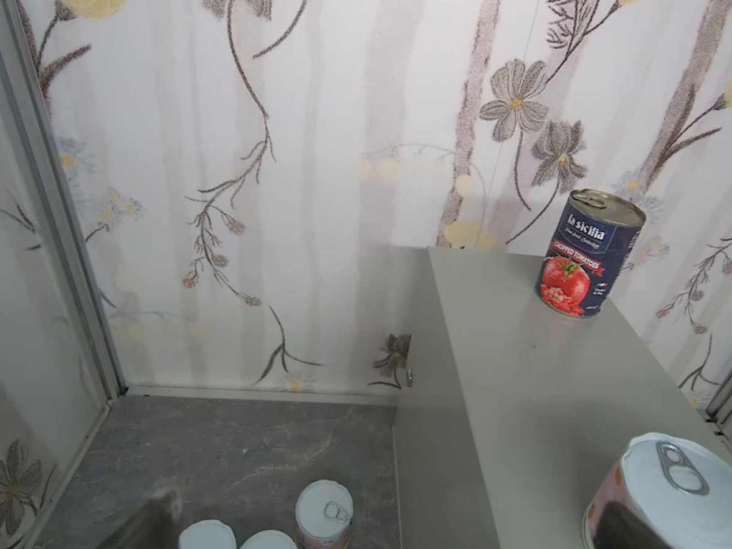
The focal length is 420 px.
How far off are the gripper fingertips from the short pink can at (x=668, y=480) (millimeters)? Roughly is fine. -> 212
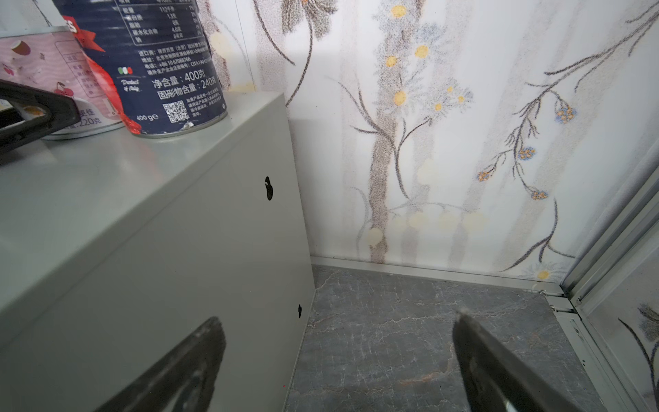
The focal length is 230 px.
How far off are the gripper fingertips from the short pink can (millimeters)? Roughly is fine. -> 233
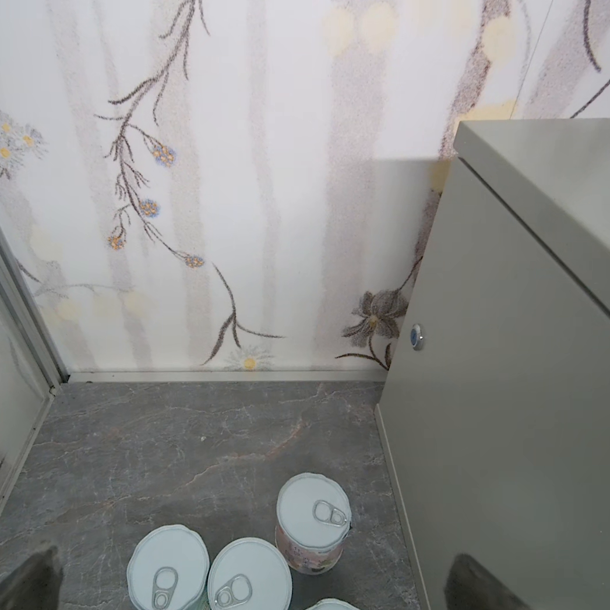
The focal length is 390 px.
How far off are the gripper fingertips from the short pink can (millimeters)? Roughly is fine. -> 324
